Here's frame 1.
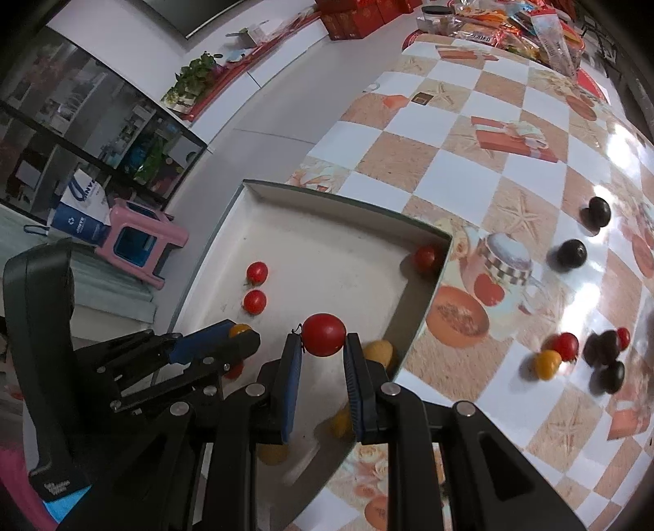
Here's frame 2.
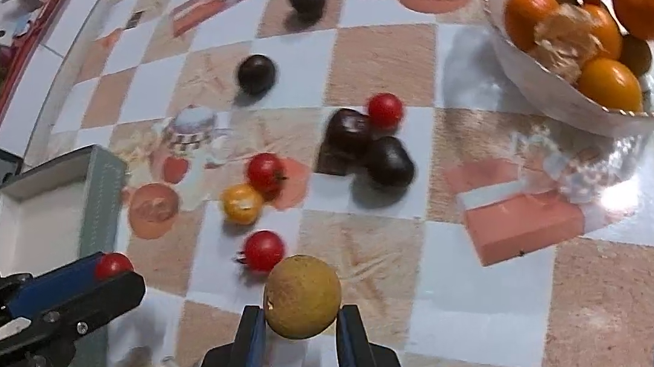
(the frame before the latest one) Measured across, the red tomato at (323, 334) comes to 2.2 cm.
